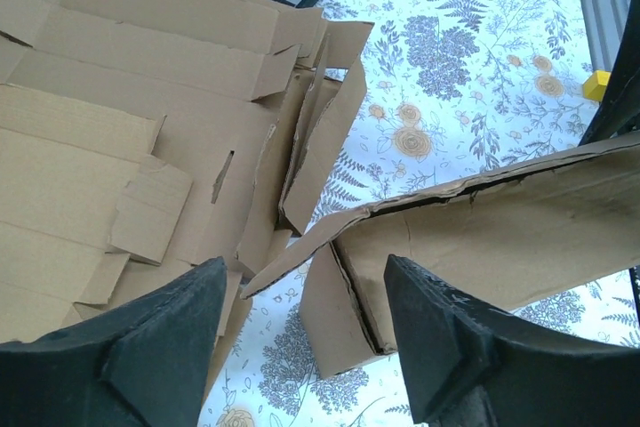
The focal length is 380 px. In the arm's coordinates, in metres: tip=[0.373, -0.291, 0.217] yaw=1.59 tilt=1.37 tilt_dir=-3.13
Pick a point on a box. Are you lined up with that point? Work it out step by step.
Box: at (533, 227)
Where the gripper would land if lowered vertically: (292, 351)
Offset right in the image ≈ 0.113 m
Offset up in the image ≈ 0.030 m
Image right, in the arm's axes = (cos(yaw), sin(yaw)) = (cos(1.59), sin(1.59)) = (-0.019, 1.000)
Image up, in the arm's axes = (-sin(yaw), cos(yaw)) = (-1.000, -0.019)
Move = offset right × image right + offset up × image up = 0.113 × (-0.019, 1.000) + 0.030 × (-1.000, -0.019) = (-0.032, 0.112) m
Target = tip + move = (0.373, -0.291) + (-0.032, 0.112) = (0.341, -0.179) m
Length of the move = √((-0.032)² + 0.112²) = 0.116 m
Lined up (within 0.02 m)? 0.116 ≥ 0.02, so no
